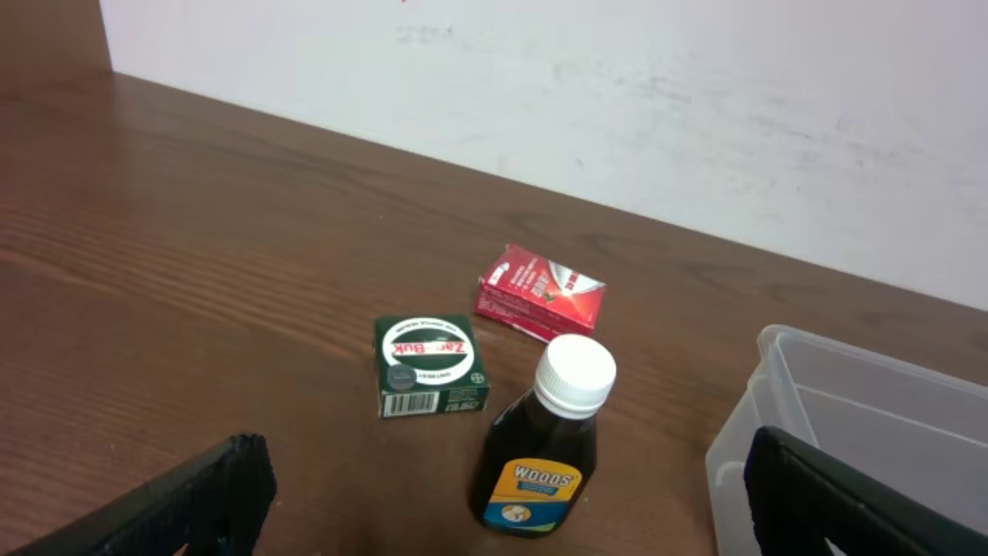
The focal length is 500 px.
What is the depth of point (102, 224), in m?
0.37
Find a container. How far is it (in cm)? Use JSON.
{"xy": [893, 416], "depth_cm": 29.9}
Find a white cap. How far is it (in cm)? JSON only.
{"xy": [578, 369], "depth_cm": 19.5}
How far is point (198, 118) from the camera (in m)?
0.56
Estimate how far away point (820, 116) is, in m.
0.51
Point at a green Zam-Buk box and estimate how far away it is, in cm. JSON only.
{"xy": [434, 380], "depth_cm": 28.8}
